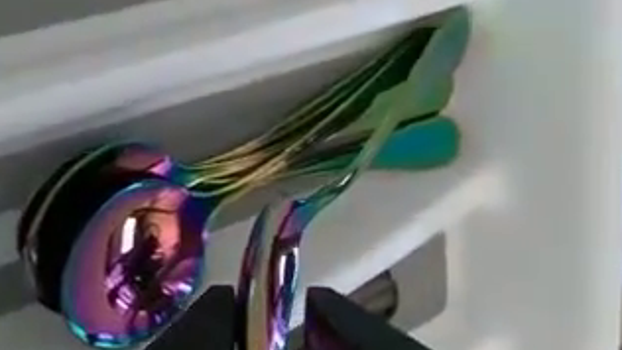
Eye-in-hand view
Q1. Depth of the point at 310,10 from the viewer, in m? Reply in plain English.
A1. Roughly 0.173 meters from the viewpoint.

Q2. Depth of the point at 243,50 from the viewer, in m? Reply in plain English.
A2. Roughly 0.163 meters from the viewpoint.

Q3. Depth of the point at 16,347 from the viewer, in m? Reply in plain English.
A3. Roughly 0.139 meters from the viewpoint.

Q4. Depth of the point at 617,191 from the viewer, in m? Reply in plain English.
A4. Roughly 0.191 meters from the viewpoint.

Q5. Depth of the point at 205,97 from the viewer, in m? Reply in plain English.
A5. Roughly 0.160 meters from the viewpoint.

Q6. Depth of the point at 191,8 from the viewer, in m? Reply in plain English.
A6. Roughly 0.153 meters from the viewpoint.

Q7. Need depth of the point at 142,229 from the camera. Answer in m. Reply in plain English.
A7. Around 0.130 meters.

